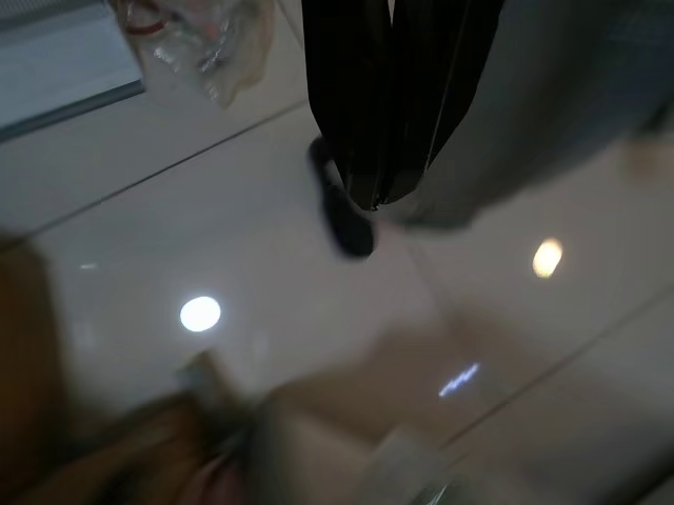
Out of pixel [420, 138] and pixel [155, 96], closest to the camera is pixel [420, 138].
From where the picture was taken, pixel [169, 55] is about 57.8 cm away.
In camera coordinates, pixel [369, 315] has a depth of 63.5 cm.
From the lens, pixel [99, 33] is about 54.6 cm away.
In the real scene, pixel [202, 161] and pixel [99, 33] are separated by 20.8 cm, point to point.
